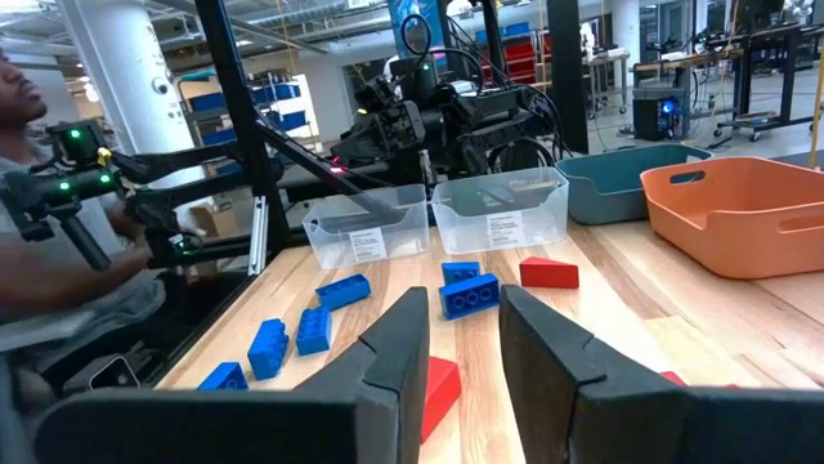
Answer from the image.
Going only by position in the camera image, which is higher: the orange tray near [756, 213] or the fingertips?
The orange tray near [756, 213].
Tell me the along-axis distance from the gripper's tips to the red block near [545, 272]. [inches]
13.3
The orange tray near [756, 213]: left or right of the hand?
right
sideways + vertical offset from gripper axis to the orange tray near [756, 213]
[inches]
right: 11.8 and down: 2.4
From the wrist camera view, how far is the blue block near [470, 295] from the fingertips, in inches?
13.8
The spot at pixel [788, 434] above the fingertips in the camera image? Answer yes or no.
No.
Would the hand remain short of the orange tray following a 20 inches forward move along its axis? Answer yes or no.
No.
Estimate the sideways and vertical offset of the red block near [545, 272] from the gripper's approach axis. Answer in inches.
right: 5.1 and down: 6.0
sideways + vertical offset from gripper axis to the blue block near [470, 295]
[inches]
right: 1.7 and down: 6.5
